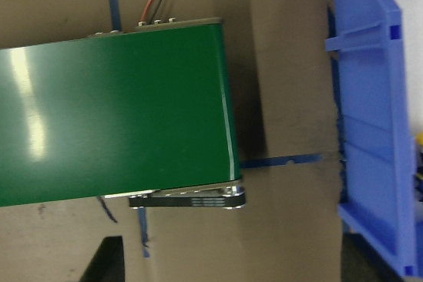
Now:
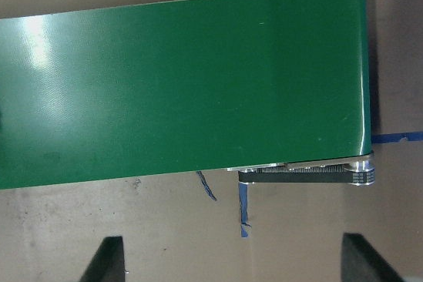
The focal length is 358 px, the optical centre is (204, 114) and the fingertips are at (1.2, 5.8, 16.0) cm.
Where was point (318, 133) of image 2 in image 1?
[187, 162]
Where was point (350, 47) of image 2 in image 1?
[211, 82]
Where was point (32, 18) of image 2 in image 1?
out of view
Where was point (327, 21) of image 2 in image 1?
[188, 60]
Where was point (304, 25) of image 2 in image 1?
[166, 63]
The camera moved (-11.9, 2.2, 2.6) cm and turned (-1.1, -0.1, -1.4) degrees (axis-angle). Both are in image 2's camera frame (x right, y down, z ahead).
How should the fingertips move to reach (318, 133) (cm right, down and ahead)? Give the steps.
Same point in image 1: (187, 162)
Lens distortion: small
Corrected for the turn = (187, 162) rotated by (1.1, 0.1, 1.4) degrees = (187, 155)
Disparity in x = 187 − 318 = -131 px
Pixels from centre = 187 − 204 = -17 px
Depth = (focal length × move right − pixels from centre × move ahead) ÷ disparity = (358 × (-11.9) − (-17) × 2.6) ÷ (-131) = (-4260.2 − (-44.2)) ÷ (-131) = -4216 ÷ (-131) = 32.2 cm
Right of the camera = (x − centre x) × depth ÷ focal length = (318 − 204) × 32.2 ÷ 358 = 10.3 cm
Down from the camera = (y − centre y) × depth ÷ focal length = (133 − 114) × 32.2 ÷ 358 = 1.7 cm
From the fingertips = (right, down, depth) − fingertips = (10.3, 1.7, 32.2) − (1.2, 5.8, 16.0) = (9.1, -4.1, 16.2) cm
Between the fingers? no
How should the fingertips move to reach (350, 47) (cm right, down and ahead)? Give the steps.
Same point in image 1: (211, 82)
Lens distortion: small
Corrected for the turn = (211, 82) rotated by (1.1, 0.1, 1.4) degrees = (213, 75)
Disparity in x = 213 − 350 = -137 px
Pixels from centre = 213 − 204 = 9 px
Depth = (focal length × move right − pixels from centre × move ahead) ÷ disparity = (358 × (-11.9) − 9 × 2.6) ÷ (-137) = (-4260.2 − 23.4) ÷ (-137) = -4283.6 ÷ (-137) = 31.3 cm
Right of the camera = (x − centre x) × depth ÷ focal length = (350 − 204) × 31.3 ÷ 358 = 12.8 cm
Down from the camera = (y − centre y) × depth ÷ focal length = (47 − 114) × 31.3 ÷ 358 = -5.9 cm
From the fingertips = (right, down, depth) − fingertips = (12.8, -5.9, 31.3) − (1.2, 5.8, 16.0) = (11.6, -11.7, 15.3) cm
Between the fingers? no
